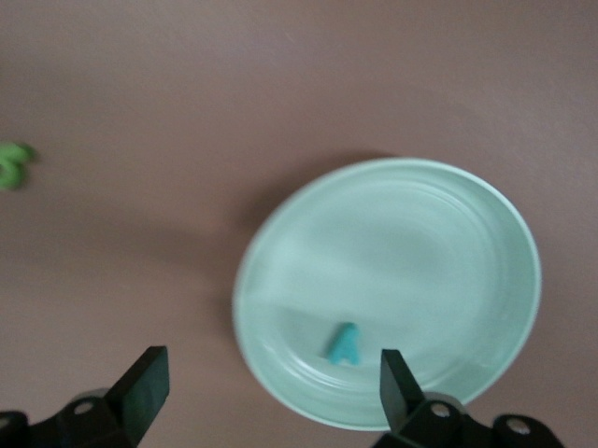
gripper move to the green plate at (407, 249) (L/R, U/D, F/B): 8 centimeters to the right, 3 centimeters up and 8 centimeters forward
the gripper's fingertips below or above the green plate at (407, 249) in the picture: below
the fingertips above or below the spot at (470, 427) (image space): above
